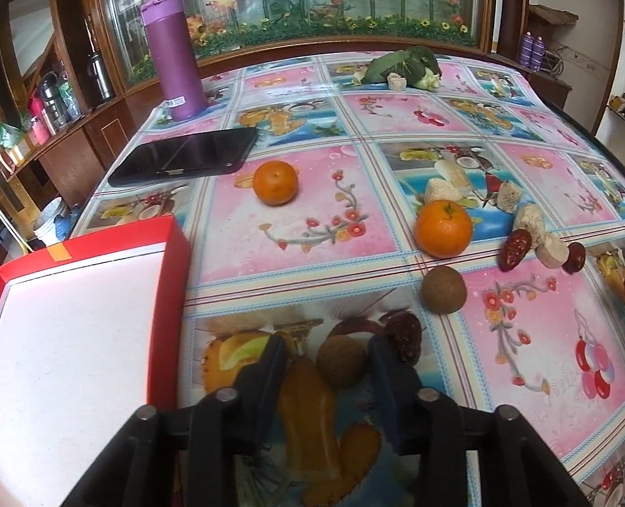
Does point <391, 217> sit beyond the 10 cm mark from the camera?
Yes
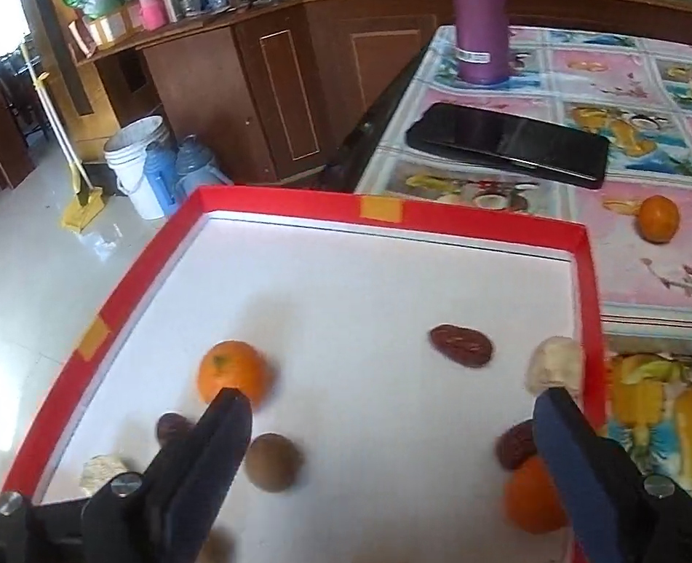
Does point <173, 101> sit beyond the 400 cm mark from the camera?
No
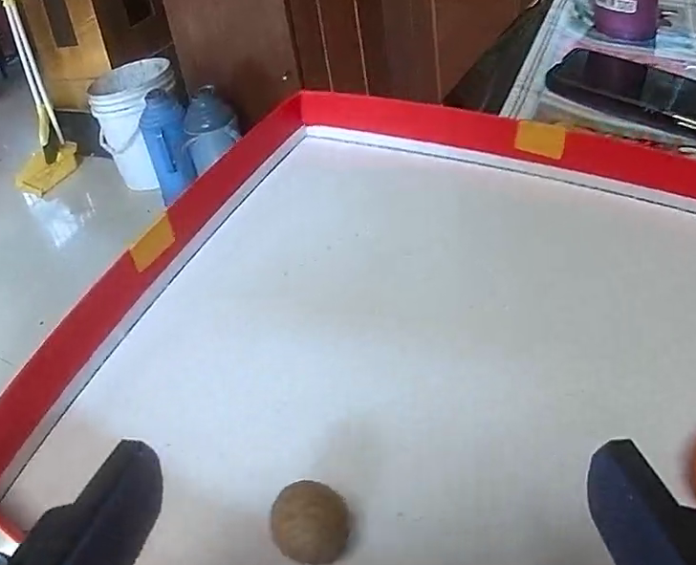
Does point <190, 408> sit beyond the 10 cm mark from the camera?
Yes
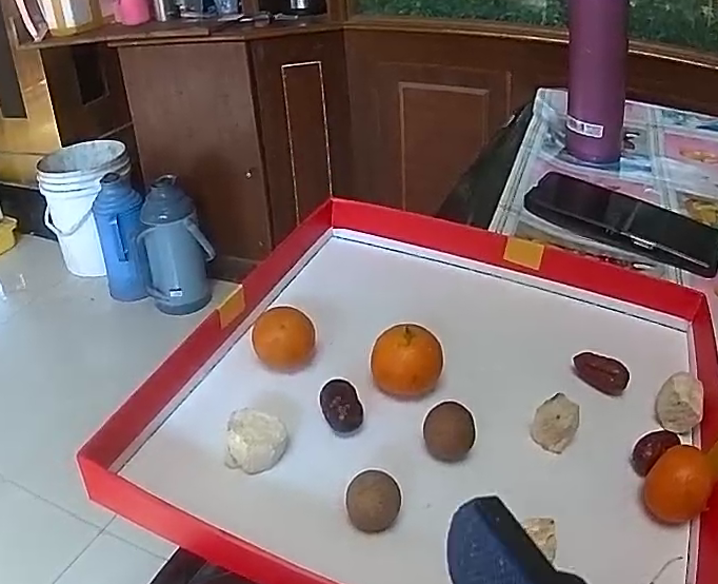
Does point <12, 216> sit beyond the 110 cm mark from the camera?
Yes
